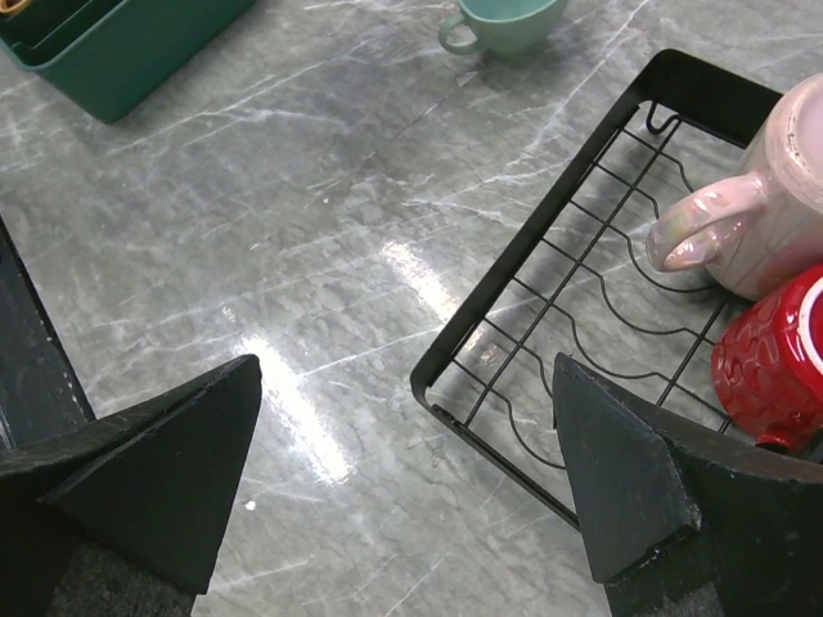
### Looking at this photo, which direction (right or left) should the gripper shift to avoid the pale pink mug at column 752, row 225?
Left

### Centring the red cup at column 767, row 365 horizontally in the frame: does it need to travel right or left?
Left

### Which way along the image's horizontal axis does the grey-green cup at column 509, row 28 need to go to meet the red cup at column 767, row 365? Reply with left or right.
Right

